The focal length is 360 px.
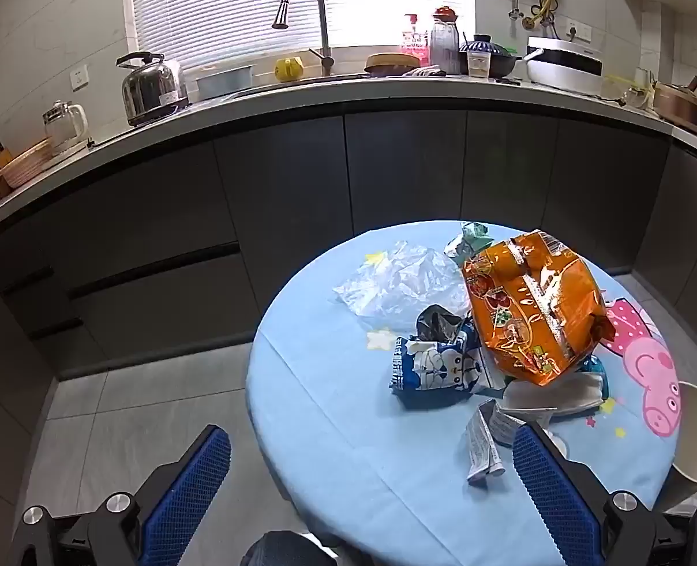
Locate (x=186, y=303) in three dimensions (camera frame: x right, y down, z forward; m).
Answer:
(-0.534, 0.054, 1.080)

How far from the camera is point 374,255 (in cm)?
55.8

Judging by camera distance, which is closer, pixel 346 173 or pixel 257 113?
pixel 257 113

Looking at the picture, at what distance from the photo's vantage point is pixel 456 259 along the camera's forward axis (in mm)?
496

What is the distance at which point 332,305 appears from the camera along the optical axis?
469mm

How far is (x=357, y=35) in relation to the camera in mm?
1154

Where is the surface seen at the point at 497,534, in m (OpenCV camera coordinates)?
(0.118, 0.199, 0.213)

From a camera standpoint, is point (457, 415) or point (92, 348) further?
point (92, 348)

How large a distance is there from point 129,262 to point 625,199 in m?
1.831

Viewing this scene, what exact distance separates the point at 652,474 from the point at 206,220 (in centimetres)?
107.3

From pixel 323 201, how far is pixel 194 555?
101.4 centimetres

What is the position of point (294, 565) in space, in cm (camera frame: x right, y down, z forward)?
(-6.9, 31.4, 30.3)

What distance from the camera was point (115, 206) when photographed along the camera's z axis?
2.781 feet

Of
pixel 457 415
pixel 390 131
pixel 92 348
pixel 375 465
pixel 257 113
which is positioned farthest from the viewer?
pixel 92 348

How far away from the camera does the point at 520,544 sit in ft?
0.659

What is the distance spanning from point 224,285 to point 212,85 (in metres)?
0.767

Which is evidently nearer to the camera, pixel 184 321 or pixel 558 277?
pixel 558 277

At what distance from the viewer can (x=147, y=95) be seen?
3.064 feet

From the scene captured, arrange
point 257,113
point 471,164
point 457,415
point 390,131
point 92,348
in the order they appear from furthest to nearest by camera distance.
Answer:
1. point 92,348
2. point 471,164
3. point 390,131
4. point 257,113
5. point 457,415

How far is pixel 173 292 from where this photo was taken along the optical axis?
1.046 meters

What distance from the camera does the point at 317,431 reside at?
0.318 m

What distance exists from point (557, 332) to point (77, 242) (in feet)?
3.972

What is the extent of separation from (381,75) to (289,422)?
1.123 meters
